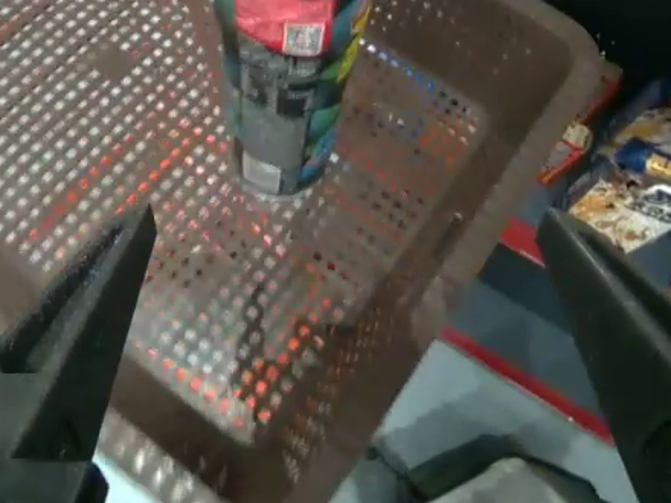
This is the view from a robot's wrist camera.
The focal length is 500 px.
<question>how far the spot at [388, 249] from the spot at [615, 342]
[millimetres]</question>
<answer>249 mm</answer>
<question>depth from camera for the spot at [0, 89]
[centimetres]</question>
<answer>33.2 cm</answer>
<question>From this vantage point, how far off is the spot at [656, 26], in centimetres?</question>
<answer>58.2 cm</answer>
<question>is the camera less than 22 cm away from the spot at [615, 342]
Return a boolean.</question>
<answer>True</answer>
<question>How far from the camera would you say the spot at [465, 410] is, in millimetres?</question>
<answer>1042 mm</answer>
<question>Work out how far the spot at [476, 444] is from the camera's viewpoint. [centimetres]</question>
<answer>102.6 cm</answer>
